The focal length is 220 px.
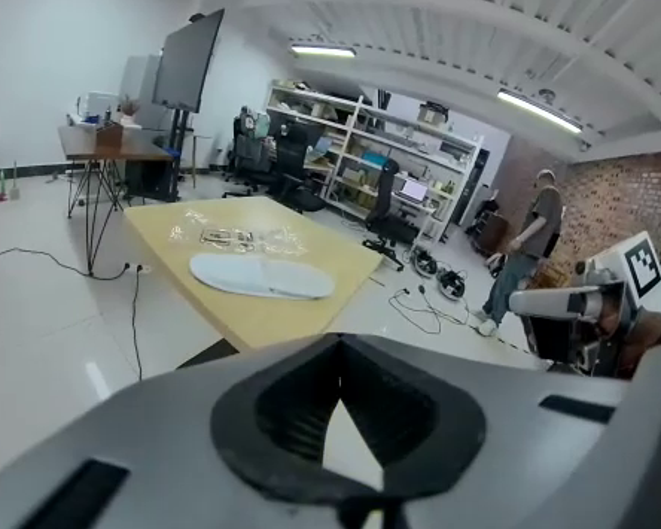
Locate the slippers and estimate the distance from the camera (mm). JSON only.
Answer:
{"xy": [259, 276], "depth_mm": 448}

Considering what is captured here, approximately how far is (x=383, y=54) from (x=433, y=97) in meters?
1.11

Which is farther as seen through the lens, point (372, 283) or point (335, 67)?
point (335, 67)

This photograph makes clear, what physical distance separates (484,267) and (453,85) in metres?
3.44

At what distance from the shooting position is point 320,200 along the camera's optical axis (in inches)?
94.70

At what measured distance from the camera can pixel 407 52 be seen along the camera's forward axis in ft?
7.86

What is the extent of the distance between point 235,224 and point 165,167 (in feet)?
6.46

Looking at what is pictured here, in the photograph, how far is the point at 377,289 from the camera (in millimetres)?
2138

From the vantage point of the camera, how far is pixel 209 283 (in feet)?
1.31

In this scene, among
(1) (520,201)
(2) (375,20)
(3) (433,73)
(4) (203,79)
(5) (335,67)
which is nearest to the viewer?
(4) (203,79)

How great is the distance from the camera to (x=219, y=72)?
236.5cm

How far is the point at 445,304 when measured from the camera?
2.28 meters

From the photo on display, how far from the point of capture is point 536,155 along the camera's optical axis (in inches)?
145.99

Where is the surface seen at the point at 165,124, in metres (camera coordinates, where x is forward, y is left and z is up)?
(1.639, 1.629, 1.295)

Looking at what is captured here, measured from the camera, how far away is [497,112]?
2.49 meters

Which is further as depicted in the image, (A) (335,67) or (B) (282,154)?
(A) (335,67)

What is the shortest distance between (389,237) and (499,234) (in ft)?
13.95

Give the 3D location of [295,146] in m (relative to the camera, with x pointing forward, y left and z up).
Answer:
(2.157, 0.381, 1.239)
